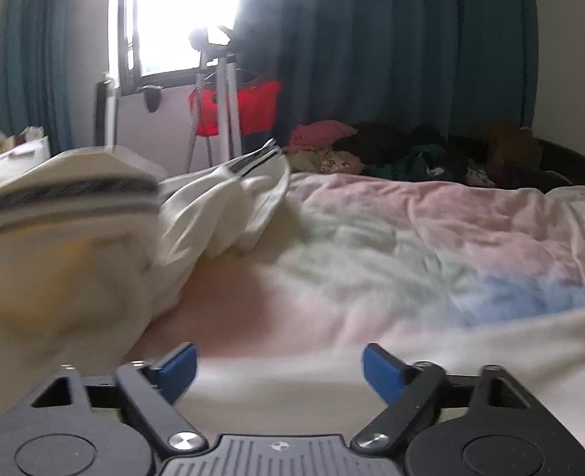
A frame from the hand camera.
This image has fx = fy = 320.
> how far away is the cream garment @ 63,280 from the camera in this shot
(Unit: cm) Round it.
22 cm
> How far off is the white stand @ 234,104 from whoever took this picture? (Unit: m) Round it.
1.10 m
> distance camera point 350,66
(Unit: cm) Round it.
139 cm
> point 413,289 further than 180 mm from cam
Yes
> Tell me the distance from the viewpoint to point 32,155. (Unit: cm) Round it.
118 cm
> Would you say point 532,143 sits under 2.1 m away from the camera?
Yes
